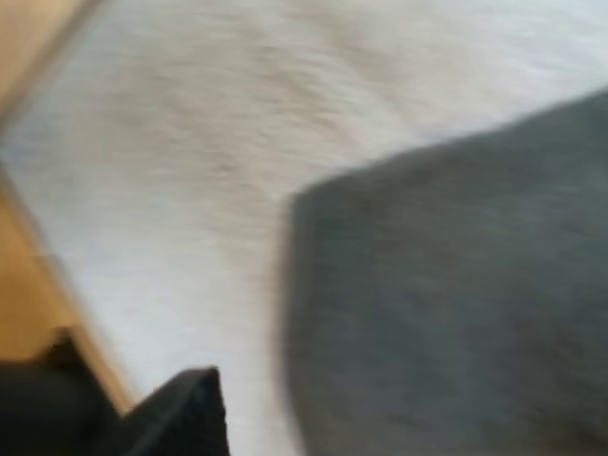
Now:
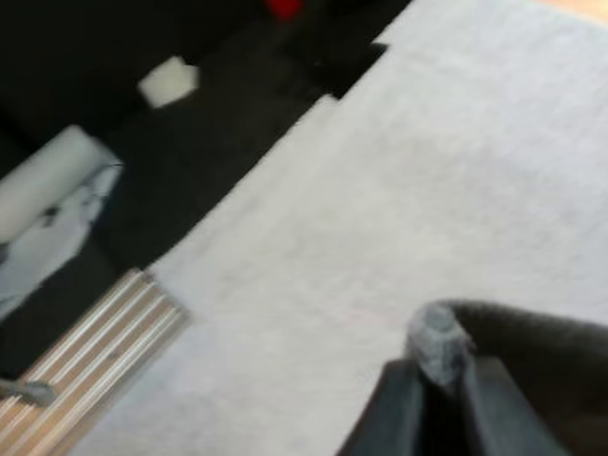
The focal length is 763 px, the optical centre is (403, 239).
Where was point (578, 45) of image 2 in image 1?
out of view
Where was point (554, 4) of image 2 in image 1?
out of view
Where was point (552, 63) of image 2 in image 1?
out of view
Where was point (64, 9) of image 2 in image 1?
out of view
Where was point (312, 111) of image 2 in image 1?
out of view
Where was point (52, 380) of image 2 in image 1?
out of view
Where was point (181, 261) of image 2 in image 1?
out of view
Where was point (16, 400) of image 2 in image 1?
out of view
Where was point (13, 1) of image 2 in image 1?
out of view
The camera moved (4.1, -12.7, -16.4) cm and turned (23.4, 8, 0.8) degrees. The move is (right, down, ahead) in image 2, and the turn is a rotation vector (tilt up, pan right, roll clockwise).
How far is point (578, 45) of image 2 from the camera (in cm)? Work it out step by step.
Match in image 1: out of view, so can't triangulate
Estimated depth ≈ 66.4 cm
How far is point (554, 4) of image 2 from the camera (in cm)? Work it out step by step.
Match in image 1: out of view, so can't triangulate
Estimated depth ≈ 69.6 cm
